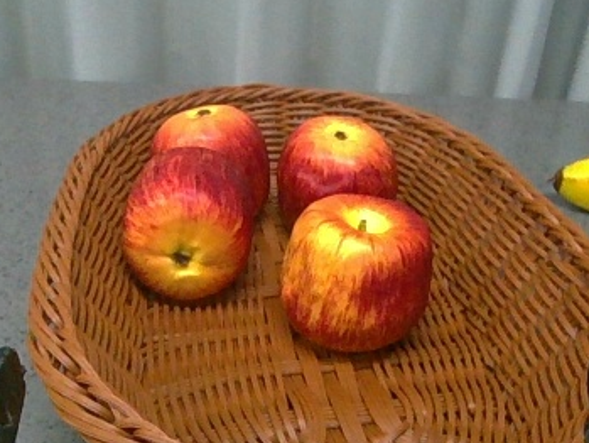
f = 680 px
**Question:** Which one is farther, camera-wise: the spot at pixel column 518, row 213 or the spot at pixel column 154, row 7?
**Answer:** The spot at pixel column 154, row 7.

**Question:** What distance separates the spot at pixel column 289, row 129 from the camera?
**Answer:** About 46.4 centimetres.

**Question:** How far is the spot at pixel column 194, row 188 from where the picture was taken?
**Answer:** About 31.3 centimetres.

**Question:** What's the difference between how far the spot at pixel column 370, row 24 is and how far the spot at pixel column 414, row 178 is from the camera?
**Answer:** About 24.0 centimetres.

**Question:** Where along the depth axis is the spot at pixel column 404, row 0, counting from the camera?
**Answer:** About 64.5 centimetres.

